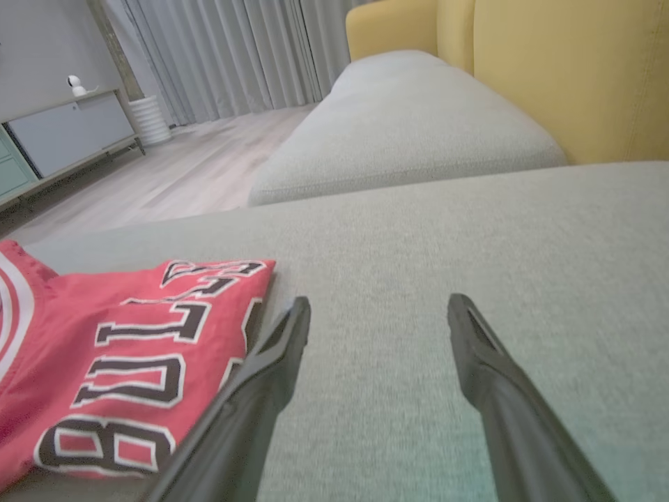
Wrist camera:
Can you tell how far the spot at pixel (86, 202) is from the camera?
208.4 cm

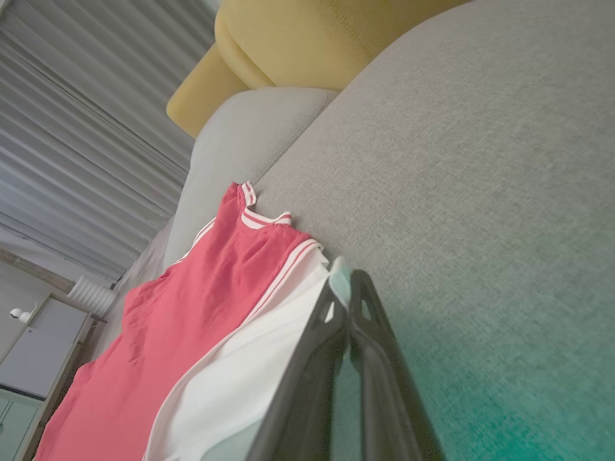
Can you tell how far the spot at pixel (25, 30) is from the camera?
293.6 cm

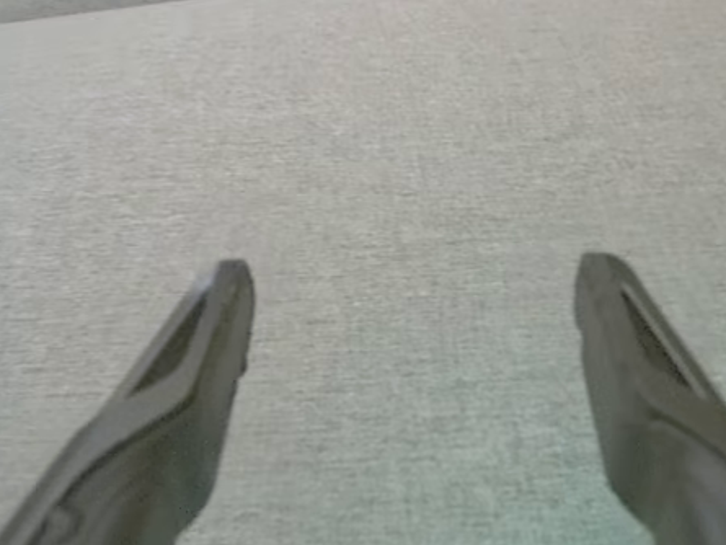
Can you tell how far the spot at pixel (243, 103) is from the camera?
25.6 cm

